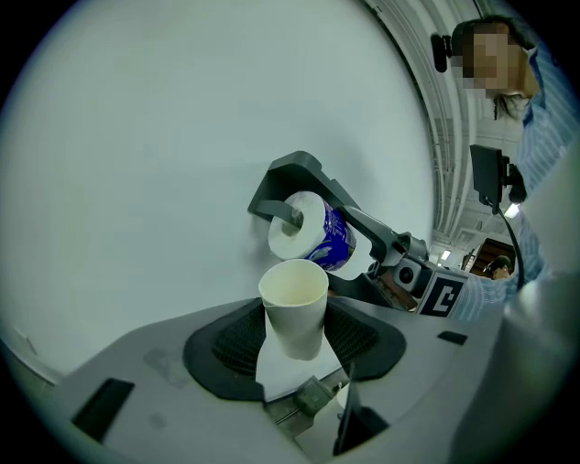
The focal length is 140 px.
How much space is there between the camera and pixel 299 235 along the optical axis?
6.60 inches

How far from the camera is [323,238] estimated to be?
0.156 metres

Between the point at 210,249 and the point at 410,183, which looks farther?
the point at 410,183

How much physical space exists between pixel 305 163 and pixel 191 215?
0.176 meters

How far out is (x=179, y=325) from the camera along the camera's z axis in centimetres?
4.4

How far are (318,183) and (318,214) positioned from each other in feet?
0.172

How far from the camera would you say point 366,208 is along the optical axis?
41.2cm

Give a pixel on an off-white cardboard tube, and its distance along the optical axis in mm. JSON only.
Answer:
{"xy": [294, 308], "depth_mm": 69}

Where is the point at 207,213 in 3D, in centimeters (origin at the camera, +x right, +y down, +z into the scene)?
(-12.5, -2.8, 19.2)

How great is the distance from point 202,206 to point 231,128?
12.9cm

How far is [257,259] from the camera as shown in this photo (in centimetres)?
25.5

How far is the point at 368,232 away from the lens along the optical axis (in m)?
0.169

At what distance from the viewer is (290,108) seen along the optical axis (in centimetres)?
21.1

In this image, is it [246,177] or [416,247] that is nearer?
[416,247]

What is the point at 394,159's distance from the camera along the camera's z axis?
18.63 inches

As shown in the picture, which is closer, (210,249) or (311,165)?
(311,165)

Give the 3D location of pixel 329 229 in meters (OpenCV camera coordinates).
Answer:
(0.046, -0.003, 0.157)

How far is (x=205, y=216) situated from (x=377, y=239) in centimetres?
24.7
